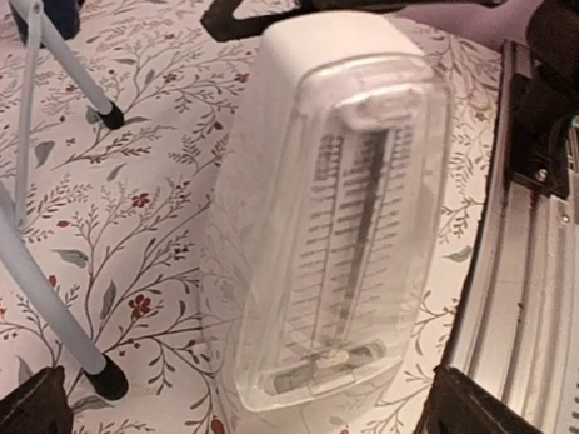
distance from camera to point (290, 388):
16.5 centimetres.
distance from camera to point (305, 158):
9.5 centimetres.
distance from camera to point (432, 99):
9.5 centimetres.
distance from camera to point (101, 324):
24.4 centimetres.
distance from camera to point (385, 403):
23.3 centimetres.
